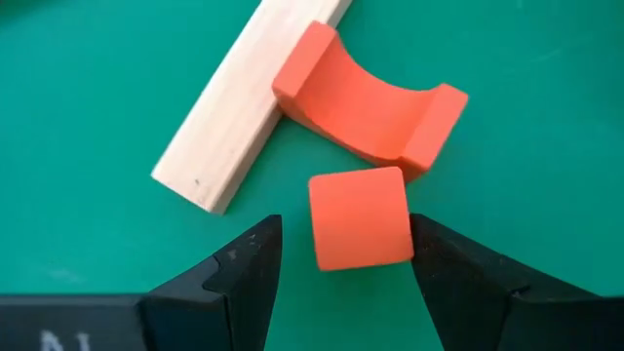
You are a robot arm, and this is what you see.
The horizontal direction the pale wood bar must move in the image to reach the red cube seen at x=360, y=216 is right.
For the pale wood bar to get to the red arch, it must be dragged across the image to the right.
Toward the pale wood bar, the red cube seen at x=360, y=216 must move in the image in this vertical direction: up.
